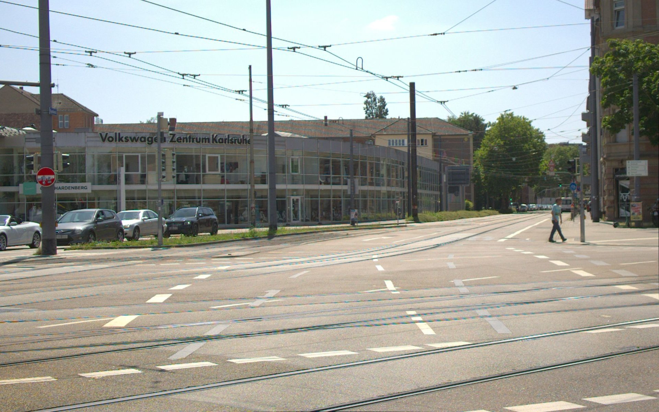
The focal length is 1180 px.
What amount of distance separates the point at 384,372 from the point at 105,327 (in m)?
5.02

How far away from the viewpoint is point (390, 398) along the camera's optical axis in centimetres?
854

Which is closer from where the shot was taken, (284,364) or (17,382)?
(17,382)

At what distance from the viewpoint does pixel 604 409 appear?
8.11 metres

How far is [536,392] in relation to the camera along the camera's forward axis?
8726 millimetres

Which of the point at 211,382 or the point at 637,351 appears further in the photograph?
the point at 637,351

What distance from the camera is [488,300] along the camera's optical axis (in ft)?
56.3

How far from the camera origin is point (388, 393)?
8.75 meters

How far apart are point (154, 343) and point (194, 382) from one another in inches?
111

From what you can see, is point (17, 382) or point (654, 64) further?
point (654, 64)

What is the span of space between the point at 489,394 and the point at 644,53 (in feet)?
186

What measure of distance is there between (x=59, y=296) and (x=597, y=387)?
1182 cm

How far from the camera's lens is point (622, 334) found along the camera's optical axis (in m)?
12.4

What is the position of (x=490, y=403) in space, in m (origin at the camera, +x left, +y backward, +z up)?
(-1.17, -8.42, -1.43)

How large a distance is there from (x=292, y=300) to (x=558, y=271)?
25.7 feet

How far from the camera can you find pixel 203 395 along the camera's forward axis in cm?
888

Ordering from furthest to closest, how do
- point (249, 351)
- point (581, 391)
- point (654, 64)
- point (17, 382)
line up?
point (654, 64), point (249, 351), point (17, 382), point (581, 391)

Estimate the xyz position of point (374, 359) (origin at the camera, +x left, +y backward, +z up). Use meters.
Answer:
(-0.43, -10.67, -1.42)

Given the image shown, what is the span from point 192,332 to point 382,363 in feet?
11.2

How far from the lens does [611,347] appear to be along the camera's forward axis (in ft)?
36.7

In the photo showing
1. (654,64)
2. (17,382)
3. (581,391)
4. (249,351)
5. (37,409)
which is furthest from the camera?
(654,64)

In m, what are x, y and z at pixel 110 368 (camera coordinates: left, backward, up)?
(1.90, -10.28, -1.45)

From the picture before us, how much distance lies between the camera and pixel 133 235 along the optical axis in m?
46.8
